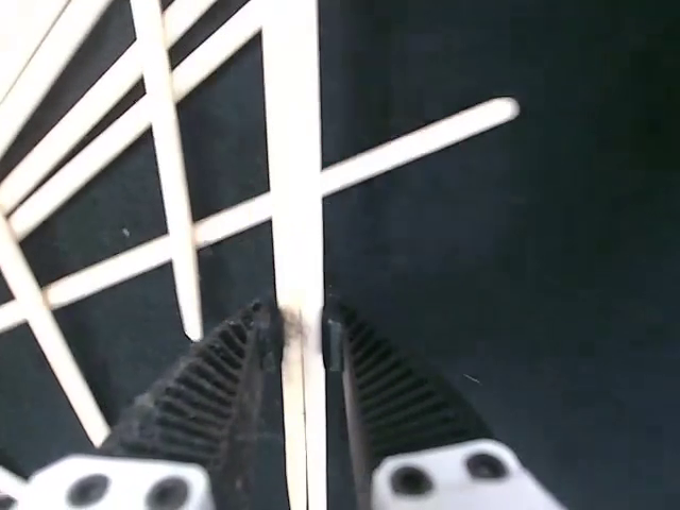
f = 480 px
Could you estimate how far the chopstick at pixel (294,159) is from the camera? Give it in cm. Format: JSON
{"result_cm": 12.3}
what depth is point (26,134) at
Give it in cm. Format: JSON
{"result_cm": 12.6}
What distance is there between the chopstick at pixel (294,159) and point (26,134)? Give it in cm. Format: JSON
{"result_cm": 7.1}
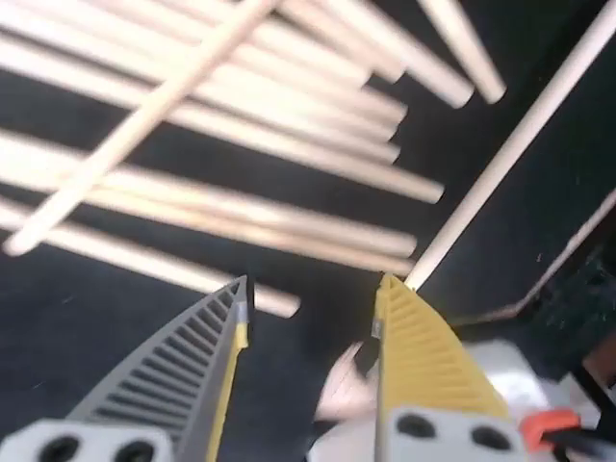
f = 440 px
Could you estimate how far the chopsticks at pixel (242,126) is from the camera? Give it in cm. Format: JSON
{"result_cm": 12.9}
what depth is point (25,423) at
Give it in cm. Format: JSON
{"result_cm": 17.7}
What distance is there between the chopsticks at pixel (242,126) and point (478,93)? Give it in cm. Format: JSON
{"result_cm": 6.9}
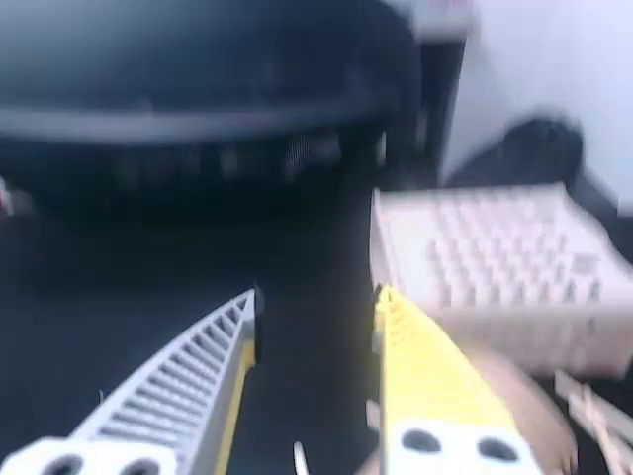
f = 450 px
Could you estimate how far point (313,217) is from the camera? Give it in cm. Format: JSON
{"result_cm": 57.4}
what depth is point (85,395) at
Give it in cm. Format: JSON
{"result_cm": 34.6}
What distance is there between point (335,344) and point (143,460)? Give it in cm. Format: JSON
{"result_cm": 31.9}
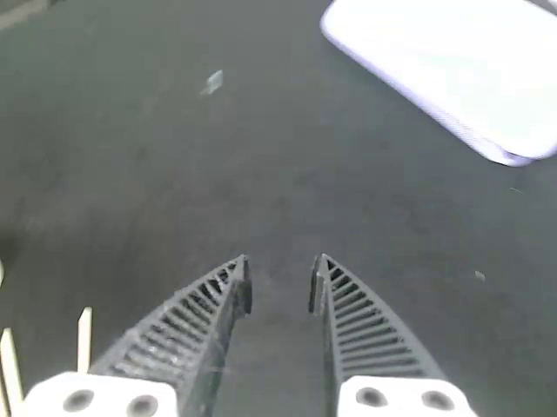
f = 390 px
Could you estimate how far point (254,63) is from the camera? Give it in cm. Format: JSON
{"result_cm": 34.1}
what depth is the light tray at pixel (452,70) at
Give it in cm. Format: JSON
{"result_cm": 31.1}
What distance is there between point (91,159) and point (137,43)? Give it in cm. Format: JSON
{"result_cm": 11.3}
